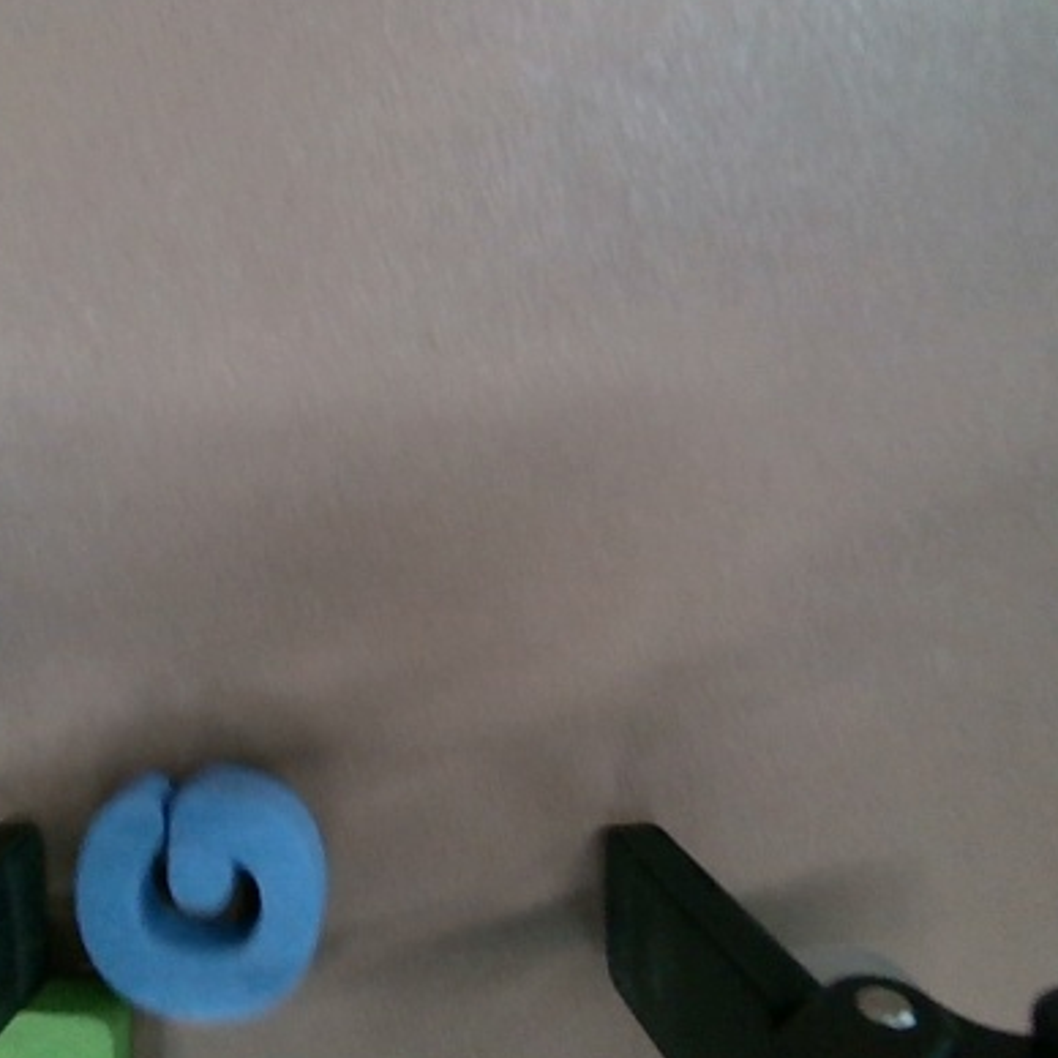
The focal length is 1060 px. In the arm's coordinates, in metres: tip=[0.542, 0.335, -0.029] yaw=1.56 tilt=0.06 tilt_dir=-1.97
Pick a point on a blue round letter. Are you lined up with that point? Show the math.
Blue round letter: at (200, 895)
Where the gripper would land: (332, 830)
Gap right in the picture ≈ -0.013 m
Gap up in the picture ≈ 0.006 m, after correcting for the viewing angle (in raw pixels, the point is below the landing spot)
Picture right, in the arm's axes = (cos(yaw), sin(yaw)) = (cos(1.56), sin(1.56)) = (0.011, 1.000)
Picture up, in the arm's axes = (-sin(yaw), cos(yaw)) = (-1.000, 0.011)
Move = gap right × picture right + gap up × picture up = -0.013 × (0.011, 1.000) + 0.006 × (-1.000, 0.011) = (-0.006, -0.013) m
Target = tip + move = (0.542, 0.335) + (-0.006, -0.013) = (0.536, 0.322) m
Length of the move = √((-0.006)² + (-0.013)²) = 0.014 m
Lined up (within 0.02 m)? 0.014 < 0.02, so yes
